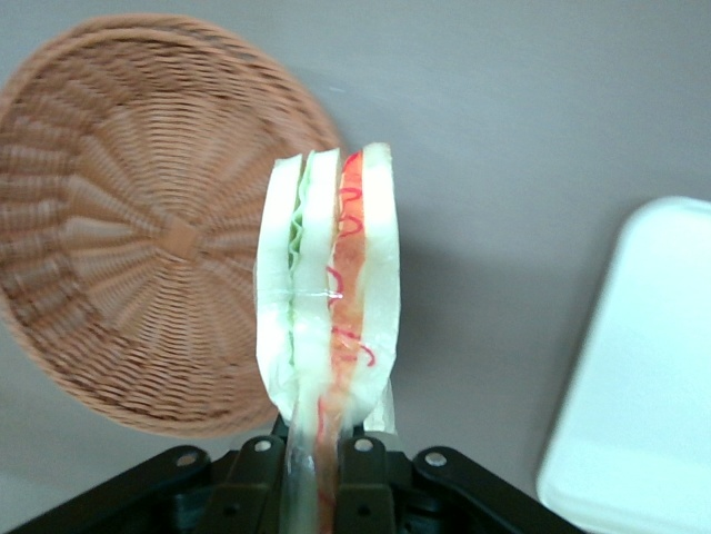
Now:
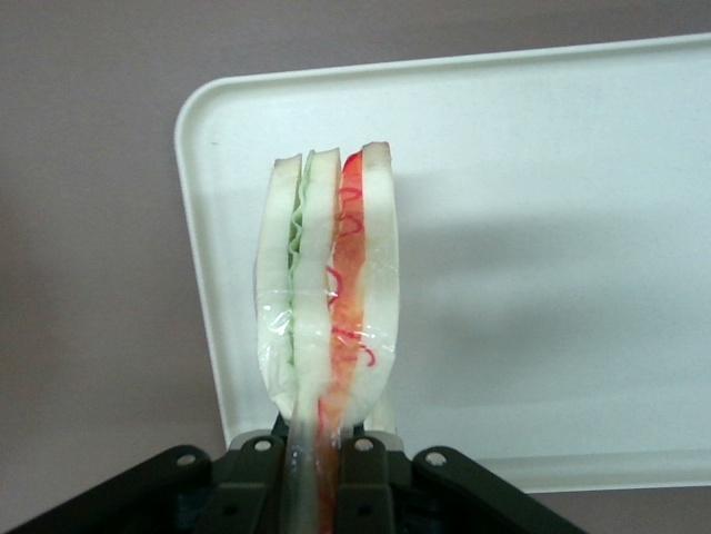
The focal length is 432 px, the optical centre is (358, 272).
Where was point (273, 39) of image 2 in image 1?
out of view
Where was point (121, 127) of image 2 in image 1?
[571, 200]
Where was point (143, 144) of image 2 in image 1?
[582, 218]
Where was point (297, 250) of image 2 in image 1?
moved
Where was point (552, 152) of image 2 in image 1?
out of view
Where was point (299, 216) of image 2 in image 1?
moved
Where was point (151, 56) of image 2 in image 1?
[622, 157]
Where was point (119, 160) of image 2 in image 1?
[556, 224]
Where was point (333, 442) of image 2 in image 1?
moved
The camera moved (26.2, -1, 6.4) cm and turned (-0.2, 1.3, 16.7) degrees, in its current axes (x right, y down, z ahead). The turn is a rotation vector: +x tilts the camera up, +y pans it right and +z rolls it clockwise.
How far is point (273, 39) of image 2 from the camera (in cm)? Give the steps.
In image 1: out of view, so can't triangulate
Depth by eye ≈ 23.4 cm
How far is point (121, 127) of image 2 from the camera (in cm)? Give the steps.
In image 1: (571, 200)
Lens distortion: small
Corrected for the turn = (571, 200) rotated by (0.2, -1.3, -16.7) degrees = (530, 143)
Shift in x = 530 − 121 = 409 px
Pixels from centre = 530 − 358 = 172 px
Depth = (focal length × move right − pixels from centre × move ahead) / shift = (432 × 26.2 − 172 × 6.4) / 409 = (11318.4 − 1100.8) / 409 = 10217.6 / 409 = 25.0 cm
